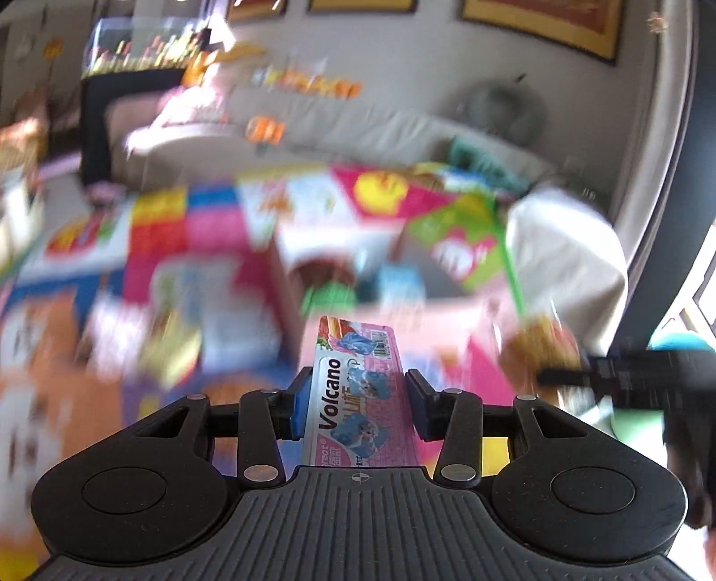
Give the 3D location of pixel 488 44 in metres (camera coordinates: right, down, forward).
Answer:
(0.541, -1.045, 1.030)

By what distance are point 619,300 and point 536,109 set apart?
93.4 cm

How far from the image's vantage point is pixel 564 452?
2.36 inches

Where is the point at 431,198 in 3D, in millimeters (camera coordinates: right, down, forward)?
(146, -196, 652)

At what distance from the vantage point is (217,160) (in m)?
1.16

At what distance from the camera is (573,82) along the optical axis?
90.6 cm

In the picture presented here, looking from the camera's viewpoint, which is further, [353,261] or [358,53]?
[358,53]

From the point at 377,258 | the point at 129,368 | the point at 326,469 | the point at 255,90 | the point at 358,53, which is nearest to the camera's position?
the point at 326,469

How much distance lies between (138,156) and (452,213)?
1.53 meters

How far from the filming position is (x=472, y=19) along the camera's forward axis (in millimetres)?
1004

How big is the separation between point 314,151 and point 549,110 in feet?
3.40

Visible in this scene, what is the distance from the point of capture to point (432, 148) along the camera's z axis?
1137 millimetres

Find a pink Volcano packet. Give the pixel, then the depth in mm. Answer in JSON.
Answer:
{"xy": [356, 389], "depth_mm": 123}

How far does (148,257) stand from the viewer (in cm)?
39.9

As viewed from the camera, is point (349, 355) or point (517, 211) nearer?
point (349, 355)

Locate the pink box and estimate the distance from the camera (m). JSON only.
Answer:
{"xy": [403, 313], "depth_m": 0.303}

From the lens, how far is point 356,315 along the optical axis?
0.29 meters

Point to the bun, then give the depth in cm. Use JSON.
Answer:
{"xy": [539, 353], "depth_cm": 19.6}

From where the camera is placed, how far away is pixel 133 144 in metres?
1.33

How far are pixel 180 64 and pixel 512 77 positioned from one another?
211.9cm
